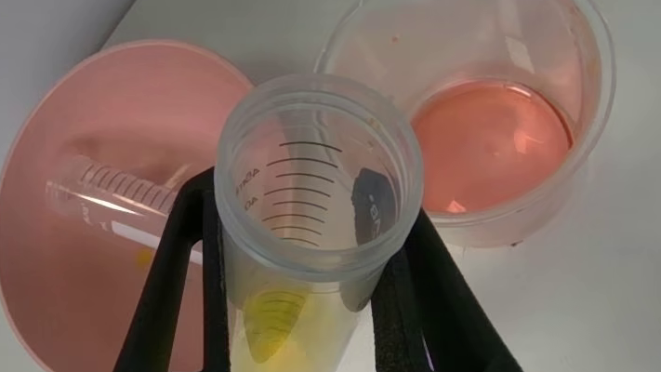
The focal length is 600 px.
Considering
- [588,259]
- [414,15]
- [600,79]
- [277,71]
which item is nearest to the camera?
[600,79]

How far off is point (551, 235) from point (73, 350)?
8.26 inches

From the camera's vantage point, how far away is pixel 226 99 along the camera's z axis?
258mm

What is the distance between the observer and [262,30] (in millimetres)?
321

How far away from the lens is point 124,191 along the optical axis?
0.268 m

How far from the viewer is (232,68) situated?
230 mm

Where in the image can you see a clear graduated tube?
(112, 192)

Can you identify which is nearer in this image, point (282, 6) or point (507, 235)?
point (507, 235)

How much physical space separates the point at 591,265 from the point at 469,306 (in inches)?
7.31

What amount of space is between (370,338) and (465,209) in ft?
0.235

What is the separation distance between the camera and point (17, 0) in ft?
0.958

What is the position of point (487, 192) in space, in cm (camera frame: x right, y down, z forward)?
(6.6, 0.3, 26.9)

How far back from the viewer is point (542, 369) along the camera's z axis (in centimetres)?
25.3

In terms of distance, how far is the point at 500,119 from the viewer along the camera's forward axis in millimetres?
272

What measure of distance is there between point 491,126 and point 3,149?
275 millimetres

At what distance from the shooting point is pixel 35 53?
32.0 centimetres

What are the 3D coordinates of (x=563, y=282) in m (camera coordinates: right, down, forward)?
(0.093, 0.039, 0.256)

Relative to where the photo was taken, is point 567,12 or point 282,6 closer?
point 567,12
